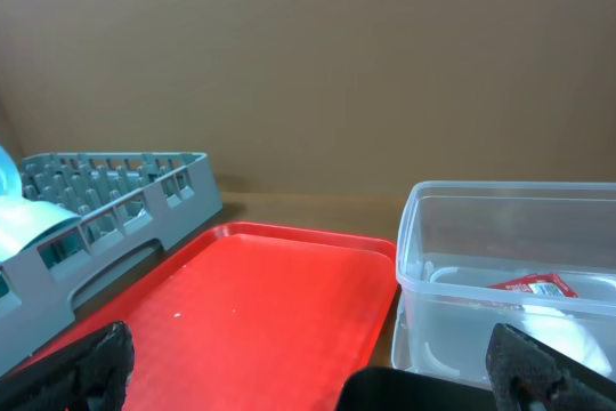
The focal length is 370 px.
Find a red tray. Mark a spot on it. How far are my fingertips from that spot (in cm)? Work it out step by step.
Where the fingertips would meet: pixel (309, 340), depth ≈ 9.5 cm
Red tray: pixel (253, 315), depth ≈ 38.7 cm
Ahead = object depth - fingertip depth = 38.7 - 9.5 = 29.2 cm
Right of the fingertips ≈ -5.9 cm
Down from the fingertips ≈ 8.2 cm
Distance = √(ahead² + right² + down²) = √(29.2² + (-5.9)² + 8.2²) = 30.9 cm
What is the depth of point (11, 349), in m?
0.369
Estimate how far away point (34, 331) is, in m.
0.386
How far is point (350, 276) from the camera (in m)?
0.429
